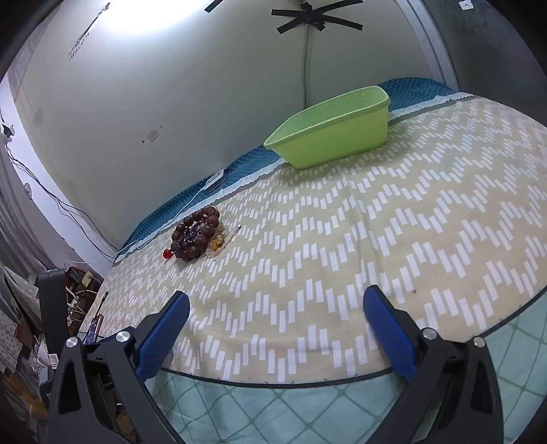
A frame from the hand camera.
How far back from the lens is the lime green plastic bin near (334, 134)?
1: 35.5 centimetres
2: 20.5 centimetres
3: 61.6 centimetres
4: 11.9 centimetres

2

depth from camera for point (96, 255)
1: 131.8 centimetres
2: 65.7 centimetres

2

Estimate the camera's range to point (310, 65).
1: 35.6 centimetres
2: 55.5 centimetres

1

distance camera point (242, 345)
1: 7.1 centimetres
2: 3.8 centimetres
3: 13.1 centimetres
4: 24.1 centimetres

3

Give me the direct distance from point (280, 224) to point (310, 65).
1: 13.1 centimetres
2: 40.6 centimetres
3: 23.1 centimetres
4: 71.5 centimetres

2

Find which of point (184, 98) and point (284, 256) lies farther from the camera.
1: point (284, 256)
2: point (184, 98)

2

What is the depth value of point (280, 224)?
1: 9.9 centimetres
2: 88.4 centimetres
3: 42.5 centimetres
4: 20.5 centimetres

4

